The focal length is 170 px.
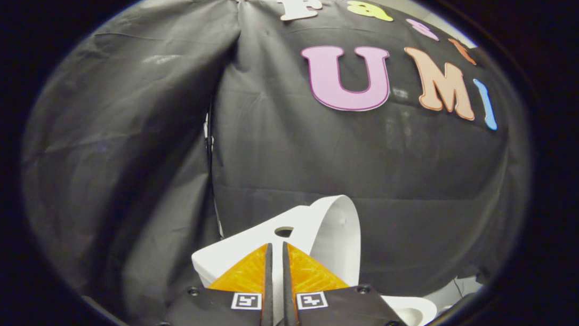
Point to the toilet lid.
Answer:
(338,235)

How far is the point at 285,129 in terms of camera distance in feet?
1.931

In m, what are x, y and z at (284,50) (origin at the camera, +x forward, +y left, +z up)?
(0.559, 0.010, 0.519)

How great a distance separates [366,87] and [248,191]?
58.7 cm

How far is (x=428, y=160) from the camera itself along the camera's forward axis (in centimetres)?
46.9

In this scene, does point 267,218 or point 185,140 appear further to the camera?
point 267,218

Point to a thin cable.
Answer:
(457,287)

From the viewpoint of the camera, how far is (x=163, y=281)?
0.255 meters

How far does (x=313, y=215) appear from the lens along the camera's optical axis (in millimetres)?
207

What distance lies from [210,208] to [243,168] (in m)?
0.203

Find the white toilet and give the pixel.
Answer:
[223, 251]

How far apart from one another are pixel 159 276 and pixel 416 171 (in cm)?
86.7

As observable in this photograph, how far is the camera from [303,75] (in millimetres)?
561

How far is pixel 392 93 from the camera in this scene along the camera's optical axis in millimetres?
470

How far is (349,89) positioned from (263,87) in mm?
307

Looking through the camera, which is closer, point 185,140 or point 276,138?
point 185,140

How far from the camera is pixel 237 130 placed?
598 millimetres

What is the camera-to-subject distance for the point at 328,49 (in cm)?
50.5

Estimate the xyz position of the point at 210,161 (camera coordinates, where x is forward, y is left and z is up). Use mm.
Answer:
(588, 283, 9)
